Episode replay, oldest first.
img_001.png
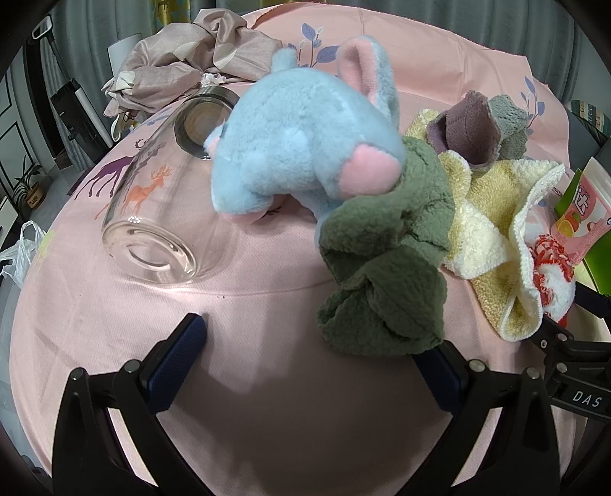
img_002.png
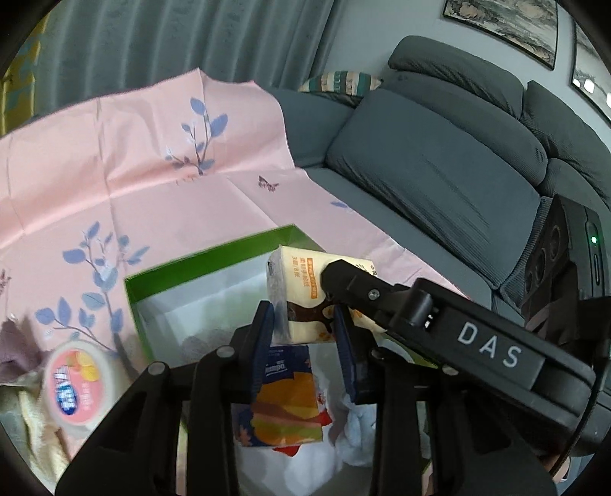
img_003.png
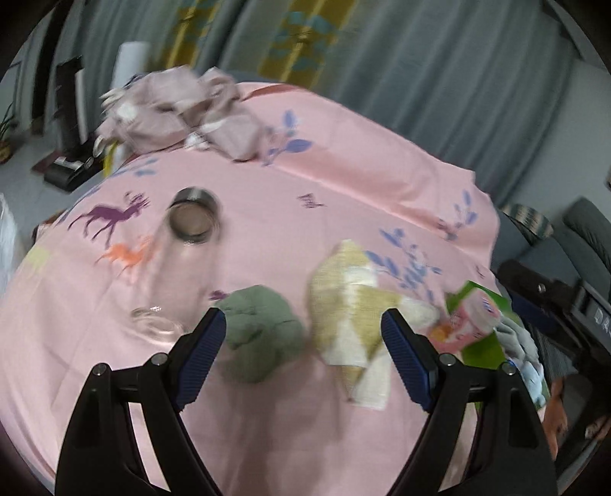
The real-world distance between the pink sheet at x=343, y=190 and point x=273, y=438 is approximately 547 millimeters.
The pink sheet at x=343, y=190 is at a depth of 582 millimeters.
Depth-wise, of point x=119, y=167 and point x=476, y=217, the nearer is point x=119, y=167.
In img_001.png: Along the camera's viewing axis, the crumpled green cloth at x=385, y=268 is 68 millimeters out.
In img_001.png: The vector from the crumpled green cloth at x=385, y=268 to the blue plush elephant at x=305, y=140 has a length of 49 millimeters.
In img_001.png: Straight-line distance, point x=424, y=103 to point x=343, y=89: 388 millimeters.
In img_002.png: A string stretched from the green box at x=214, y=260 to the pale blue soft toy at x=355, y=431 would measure 197 millimeters.
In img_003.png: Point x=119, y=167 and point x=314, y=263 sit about 577 millimeters from each other.
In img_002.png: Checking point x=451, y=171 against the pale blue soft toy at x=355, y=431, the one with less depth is the pale blue soft toy at x=355, y=431.
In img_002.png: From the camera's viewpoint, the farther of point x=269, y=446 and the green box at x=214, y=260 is the green box at x=214, y=260.
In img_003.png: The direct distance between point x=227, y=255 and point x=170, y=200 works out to 130 millimeters.
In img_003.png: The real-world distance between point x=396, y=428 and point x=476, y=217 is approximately 702 millimeters.
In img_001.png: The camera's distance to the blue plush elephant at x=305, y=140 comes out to 73 millimeters.
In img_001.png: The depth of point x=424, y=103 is 324 millimeters.
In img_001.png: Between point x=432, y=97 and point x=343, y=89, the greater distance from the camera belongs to point x=432, y=97.
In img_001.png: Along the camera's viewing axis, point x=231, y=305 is 108 millimeters out.
